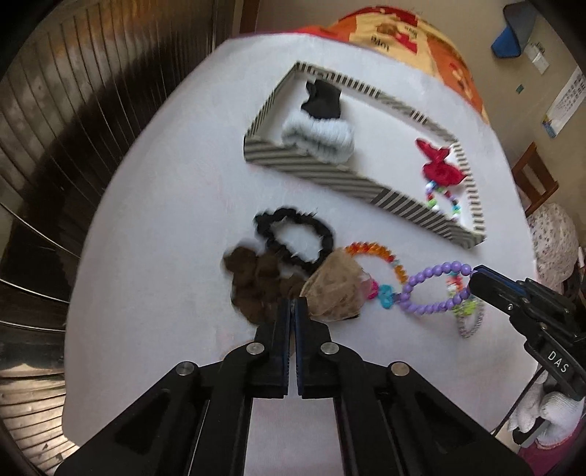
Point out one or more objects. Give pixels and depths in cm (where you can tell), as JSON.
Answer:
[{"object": "round table", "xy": [154, 227], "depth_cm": 18.0}, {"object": "orange bead bracelet", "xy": [381, 255]}, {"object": "brown scrunchie", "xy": [253, 280], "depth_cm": 17.2}, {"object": "purple bead bracelet", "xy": [432, 289]}, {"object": "black scrunchie", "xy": [293, 238], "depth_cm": 20.6}, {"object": "beige ribbon bow", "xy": [335, 284], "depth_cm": 16.8}]

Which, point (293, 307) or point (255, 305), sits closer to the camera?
point (293, 307)

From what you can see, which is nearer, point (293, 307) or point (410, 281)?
point (293, 307)

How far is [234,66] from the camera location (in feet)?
0.953

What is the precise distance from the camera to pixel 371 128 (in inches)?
11.71

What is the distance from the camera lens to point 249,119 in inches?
9.83

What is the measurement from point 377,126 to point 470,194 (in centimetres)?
18.8

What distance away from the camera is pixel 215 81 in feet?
0.879

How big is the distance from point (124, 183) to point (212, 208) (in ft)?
0.364

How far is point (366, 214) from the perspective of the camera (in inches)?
9.25

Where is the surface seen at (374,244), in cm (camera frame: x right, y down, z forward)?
(8.2, -0.2, 21.8)

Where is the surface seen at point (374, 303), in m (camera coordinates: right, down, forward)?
(0.077, 0.056, 0.201)

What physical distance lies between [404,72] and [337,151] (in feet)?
1.180

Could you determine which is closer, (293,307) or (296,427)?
(293,307)

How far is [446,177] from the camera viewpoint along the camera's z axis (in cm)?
26.7

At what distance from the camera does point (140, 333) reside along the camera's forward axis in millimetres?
147

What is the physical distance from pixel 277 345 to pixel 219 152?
0.212 m

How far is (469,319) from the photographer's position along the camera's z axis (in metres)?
0.222
